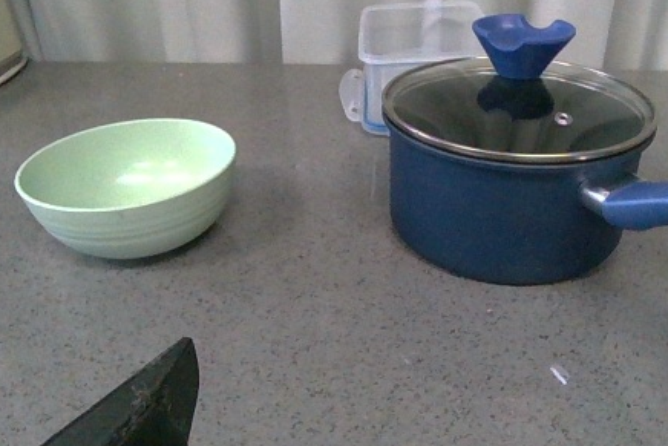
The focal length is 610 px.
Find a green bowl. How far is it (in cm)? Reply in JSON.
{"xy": [123, 189], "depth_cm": 42.9}
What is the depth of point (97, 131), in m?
0.423
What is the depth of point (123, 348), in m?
0.317
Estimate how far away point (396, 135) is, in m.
0.361
